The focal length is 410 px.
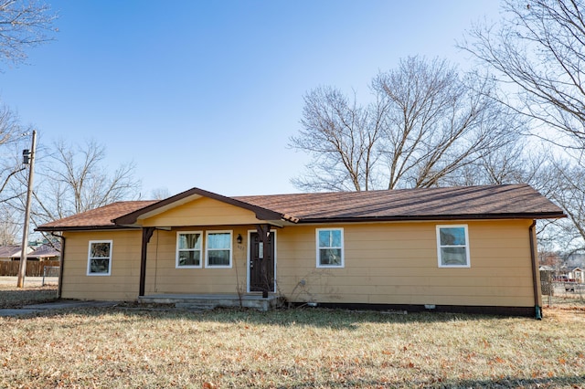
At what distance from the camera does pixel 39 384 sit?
4.43m

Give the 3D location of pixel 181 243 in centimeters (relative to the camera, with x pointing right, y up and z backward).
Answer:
(-354, -156, -1309)

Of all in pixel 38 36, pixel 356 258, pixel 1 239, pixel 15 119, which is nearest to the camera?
pixel 38 36

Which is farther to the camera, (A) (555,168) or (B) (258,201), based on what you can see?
(A) (555,168)

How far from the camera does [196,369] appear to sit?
16.5 feet

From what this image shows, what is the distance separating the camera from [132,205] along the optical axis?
16297mm

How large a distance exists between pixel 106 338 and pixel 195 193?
523 centimetres

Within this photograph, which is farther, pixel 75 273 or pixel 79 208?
pixel 79 208

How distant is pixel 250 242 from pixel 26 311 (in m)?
6.11

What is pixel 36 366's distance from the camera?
5.08m

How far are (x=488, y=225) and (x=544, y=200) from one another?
1.69 metres

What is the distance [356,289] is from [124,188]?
23402 millimetres

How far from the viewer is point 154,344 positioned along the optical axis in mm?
6410

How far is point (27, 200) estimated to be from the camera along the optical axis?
18.9 m

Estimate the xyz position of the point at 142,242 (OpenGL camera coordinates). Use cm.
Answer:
(-464, -148, -1266)

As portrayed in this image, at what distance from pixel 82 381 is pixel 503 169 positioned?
23673 millimetres

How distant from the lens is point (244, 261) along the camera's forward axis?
40.7 feet

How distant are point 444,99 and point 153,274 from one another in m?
17.5

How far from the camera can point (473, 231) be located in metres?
10.8

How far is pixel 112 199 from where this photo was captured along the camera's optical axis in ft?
96.1

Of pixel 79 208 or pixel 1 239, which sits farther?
pixel 1 239

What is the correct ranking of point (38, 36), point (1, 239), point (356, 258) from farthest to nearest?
point (1, 239)
point (356, 258)
point (38, 36)

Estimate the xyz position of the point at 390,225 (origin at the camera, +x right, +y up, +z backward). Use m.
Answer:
(2.70, -0.84, -11.29)
